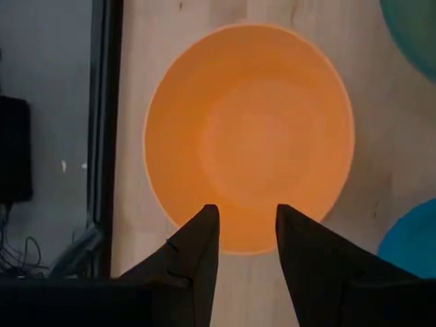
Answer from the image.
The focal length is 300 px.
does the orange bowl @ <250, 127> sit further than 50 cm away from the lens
No.
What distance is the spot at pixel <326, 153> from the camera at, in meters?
It's about 0.235 m away.
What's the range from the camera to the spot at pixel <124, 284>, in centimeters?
The depth is 3.5 cm.
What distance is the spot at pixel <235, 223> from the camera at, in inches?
The camera is 9.8 in from the spot at pixel <235, 223>.
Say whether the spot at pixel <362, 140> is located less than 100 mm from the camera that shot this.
No.
